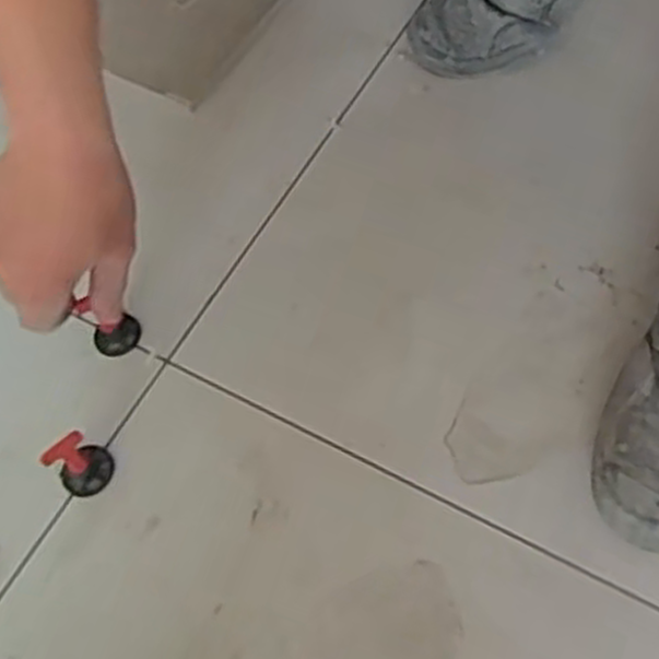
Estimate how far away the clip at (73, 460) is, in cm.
51.0
